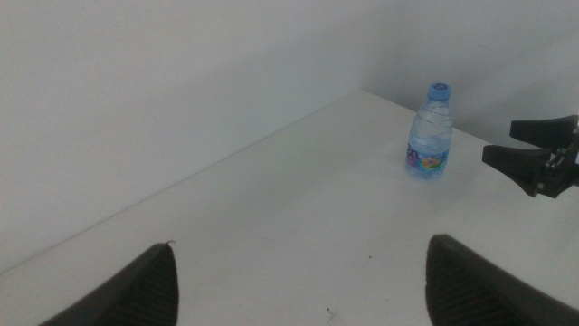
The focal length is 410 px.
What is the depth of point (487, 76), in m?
0.865
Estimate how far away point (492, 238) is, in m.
0.589
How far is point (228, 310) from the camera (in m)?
0.533
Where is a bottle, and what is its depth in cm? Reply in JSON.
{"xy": [431, 130], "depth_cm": 63.1}
